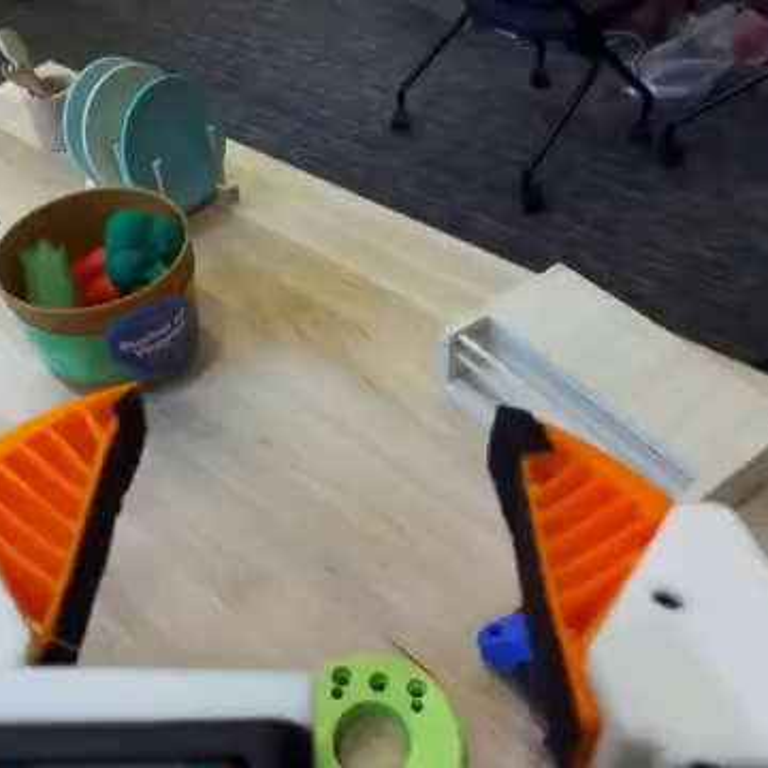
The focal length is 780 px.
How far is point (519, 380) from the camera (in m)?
0.504
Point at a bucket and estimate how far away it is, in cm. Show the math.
Location: (112, 342)
Opposite edges: (0, 293), (189, 280)
Span in pixels = √((189 - 0)² + (293 - 280)²) = 189 px
Real span ≈ 13.0 cm
Distance from the camera = focal length × real span / span in pixels = 780 × 13.0 / 189 = 53.7 cm
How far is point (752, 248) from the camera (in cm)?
192.3
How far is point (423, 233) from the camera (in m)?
0.674
